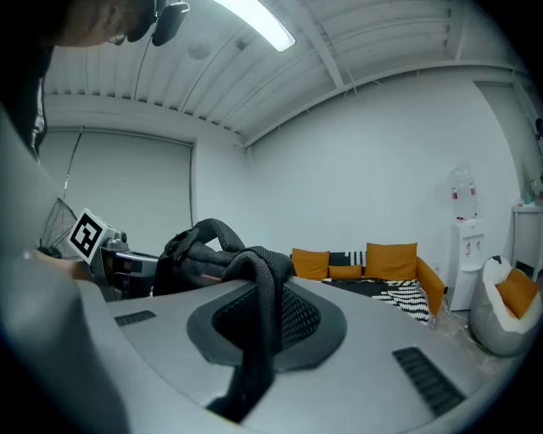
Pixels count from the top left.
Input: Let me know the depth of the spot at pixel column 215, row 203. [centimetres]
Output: 163.5
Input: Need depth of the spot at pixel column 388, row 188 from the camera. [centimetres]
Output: 101.0
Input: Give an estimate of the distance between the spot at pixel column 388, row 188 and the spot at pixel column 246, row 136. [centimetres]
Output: 222.0
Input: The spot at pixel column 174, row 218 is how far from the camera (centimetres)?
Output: 138.6
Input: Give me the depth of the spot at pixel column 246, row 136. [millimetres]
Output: 2038
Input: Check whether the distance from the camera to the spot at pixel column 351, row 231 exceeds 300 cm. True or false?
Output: False
